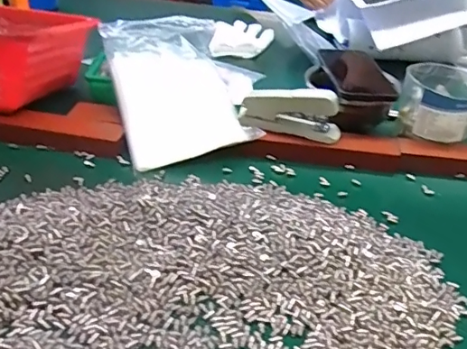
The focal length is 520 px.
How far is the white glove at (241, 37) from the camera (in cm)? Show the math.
Endpoints: (211, 37), (273, 40)
Physical size ≈ 11.3 cm
Size in pixels = √((273 − 211)² + (40 − 37)²) = 62 px
Distance from the camera = focal length × physical size / size in pixels = 520 × 11.3 / 62 = 94.8 cm
